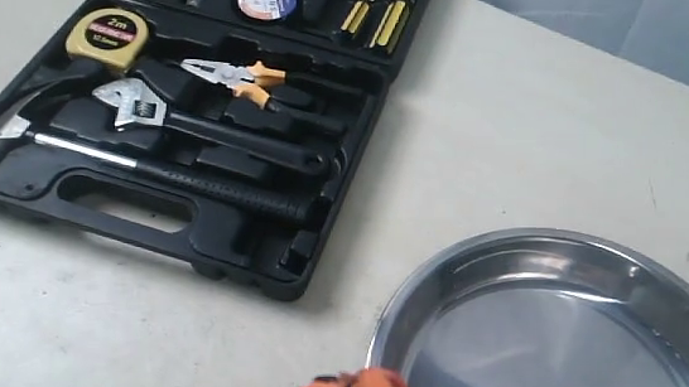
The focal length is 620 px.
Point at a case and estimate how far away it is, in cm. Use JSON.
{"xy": [251, 197], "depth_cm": 42.9}
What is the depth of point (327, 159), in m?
0.453
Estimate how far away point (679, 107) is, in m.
0.550
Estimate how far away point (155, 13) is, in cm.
51.9
